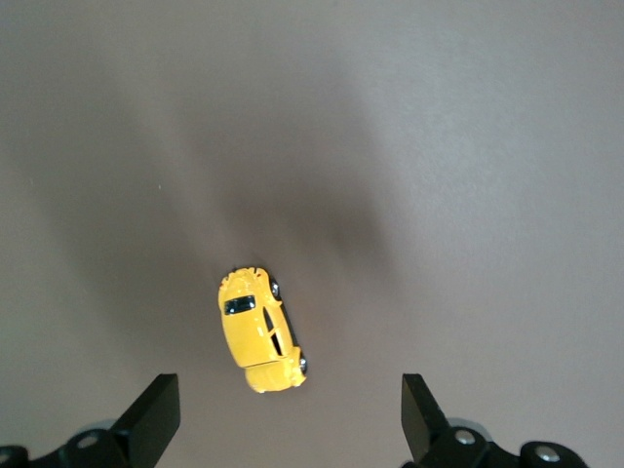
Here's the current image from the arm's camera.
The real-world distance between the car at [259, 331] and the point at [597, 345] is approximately 24.7 centimetres.
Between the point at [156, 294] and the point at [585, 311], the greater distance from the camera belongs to the point at [156, 294].
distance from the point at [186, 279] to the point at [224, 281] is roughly 3.8 centimetres
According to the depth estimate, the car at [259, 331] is 27.7 centimetres from the camera.
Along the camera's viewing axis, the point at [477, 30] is 23.6 centimetres out.
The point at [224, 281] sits 30.0 centimetres from the camera.
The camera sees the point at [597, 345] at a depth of 27.4 centimetres.
